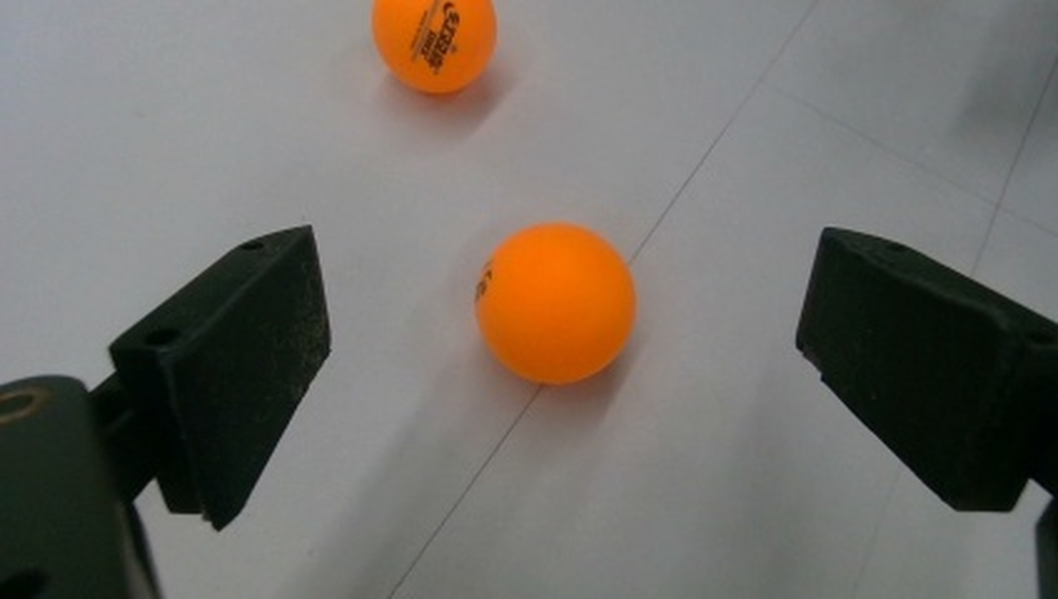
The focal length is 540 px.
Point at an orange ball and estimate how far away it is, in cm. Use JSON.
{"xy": [557, 285], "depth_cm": 12.0}
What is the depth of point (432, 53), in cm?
16.2
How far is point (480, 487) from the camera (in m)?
0.136
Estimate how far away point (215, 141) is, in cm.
17.5
